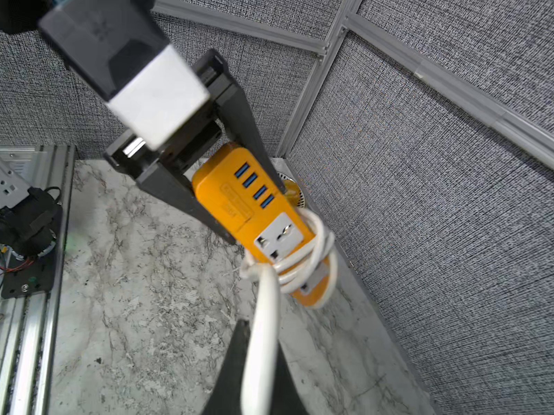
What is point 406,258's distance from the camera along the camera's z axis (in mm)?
651

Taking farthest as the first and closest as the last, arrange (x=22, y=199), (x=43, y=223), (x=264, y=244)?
(x=43, y=223)
(x=22, y=199)
(x=264, y=244)

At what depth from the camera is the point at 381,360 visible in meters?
0.60

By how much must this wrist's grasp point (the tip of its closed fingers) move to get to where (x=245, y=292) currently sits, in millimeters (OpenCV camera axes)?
(-72, 144, 468)

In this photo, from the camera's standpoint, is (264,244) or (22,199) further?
(22,199)

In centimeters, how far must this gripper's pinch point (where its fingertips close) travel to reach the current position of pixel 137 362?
44.7

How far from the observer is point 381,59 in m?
0.65

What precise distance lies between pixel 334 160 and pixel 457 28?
40.9 centimetres

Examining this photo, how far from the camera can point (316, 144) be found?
89.4 centimetres

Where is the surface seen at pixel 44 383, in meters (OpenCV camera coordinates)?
(-0.369, 0.261, 0.338)

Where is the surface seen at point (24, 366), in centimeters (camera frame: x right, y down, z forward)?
(-40.8, 24.1, 34.1)

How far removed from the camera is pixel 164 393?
1.294ft

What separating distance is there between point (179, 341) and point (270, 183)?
43.0cm

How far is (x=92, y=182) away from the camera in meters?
0.58

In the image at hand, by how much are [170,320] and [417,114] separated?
2.351 ft

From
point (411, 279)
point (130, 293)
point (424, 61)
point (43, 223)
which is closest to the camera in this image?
point (43, 223)

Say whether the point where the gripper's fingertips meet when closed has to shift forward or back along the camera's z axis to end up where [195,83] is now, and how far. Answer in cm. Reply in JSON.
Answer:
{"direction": "back", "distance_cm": 1.7}

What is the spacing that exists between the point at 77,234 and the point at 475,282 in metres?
0.87

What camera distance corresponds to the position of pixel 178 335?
1.489 feet

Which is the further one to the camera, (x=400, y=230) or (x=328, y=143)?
(x=328, y=143)

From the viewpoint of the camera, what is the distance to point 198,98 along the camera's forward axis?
8.1 centimetres

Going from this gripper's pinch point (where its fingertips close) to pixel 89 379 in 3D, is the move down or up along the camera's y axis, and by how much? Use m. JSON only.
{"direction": "down", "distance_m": 0.220}

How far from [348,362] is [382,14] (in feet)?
2.71

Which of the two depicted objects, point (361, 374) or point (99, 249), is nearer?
point (99, 249)

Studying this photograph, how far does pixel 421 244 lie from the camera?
61.7 cm

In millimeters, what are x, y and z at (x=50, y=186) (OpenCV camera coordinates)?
(-565, -49, 523)

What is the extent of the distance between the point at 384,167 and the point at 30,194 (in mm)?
793
